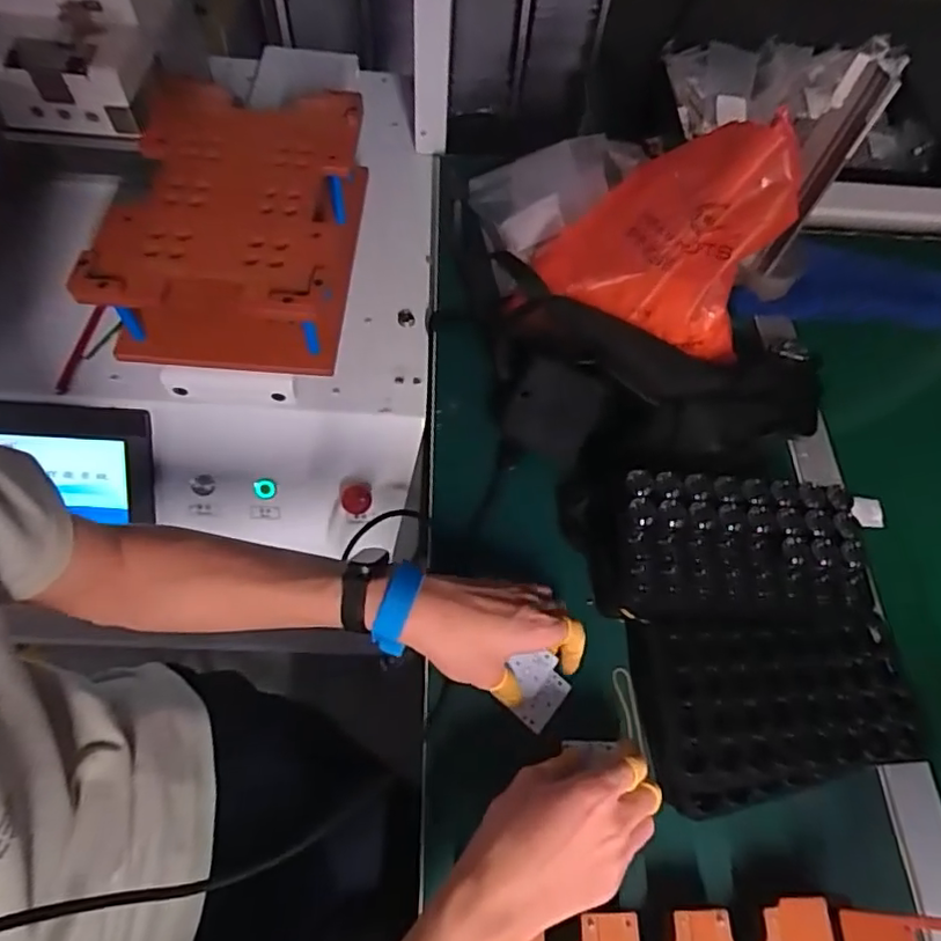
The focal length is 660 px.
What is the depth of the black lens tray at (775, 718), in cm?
49.9
